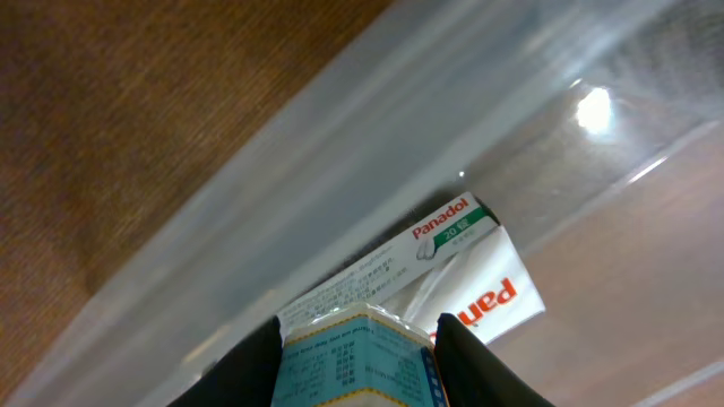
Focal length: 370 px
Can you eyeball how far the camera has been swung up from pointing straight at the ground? 30 degrees
